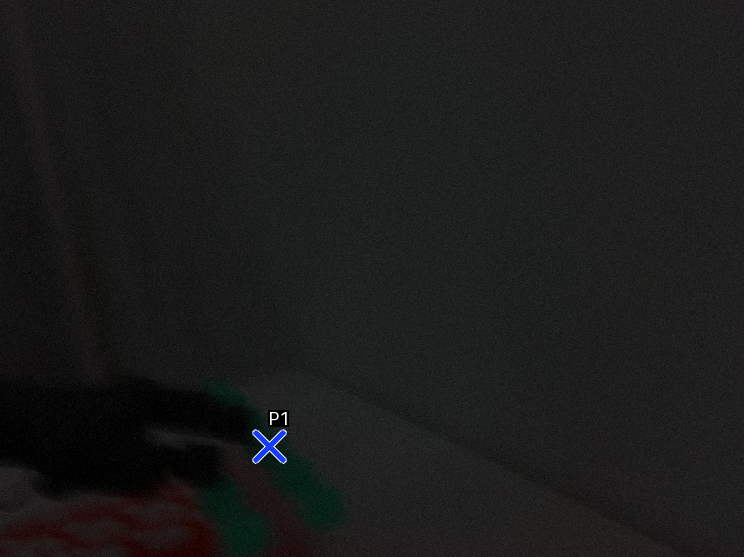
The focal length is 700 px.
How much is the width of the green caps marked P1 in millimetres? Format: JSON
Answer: {"answer_mm": 20}
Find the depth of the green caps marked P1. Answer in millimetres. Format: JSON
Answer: {"answer_mm": 380}
